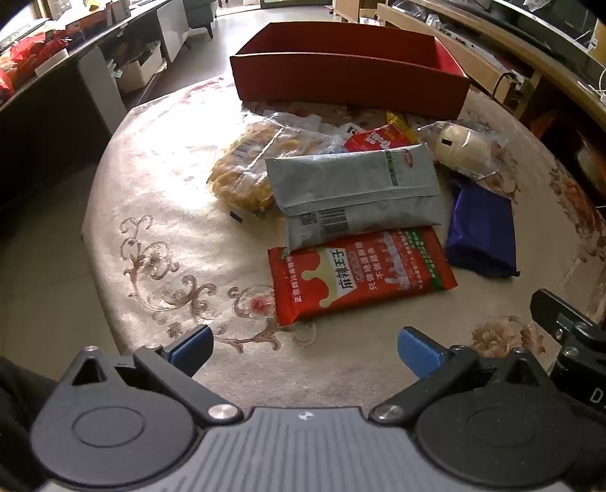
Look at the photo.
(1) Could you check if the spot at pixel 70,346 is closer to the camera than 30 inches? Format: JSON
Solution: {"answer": true}
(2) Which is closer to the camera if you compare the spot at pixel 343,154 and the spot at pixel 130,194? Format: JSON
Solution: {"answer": "spot at pixel 343,154"}
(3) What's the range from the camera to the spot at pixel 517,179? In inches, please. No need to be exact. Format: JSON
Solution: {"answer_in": 10}
